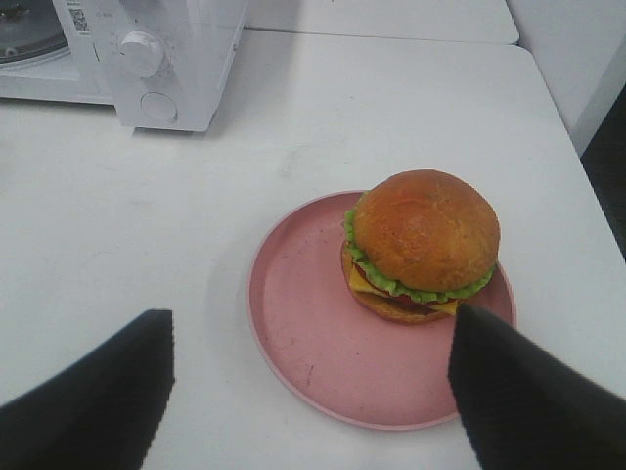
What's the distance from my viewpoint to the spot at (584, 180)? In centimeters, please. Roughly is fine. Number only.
52
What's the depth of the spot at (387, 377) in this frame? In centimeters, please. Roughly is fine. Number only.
36
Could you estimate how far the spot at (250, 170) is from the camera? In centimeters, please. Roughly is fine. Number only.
51
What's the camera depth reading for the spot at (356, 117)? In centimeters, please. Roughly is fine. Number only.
58
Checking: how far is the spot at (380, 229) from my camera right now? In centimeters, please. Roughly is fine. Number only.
34
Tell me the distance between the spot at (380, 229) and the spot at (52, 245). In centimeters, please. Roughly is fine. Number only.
30
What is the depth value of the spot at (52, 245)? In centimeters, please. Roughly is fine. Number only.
44
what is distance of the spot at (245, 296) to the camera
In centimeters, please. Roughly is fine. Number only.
41
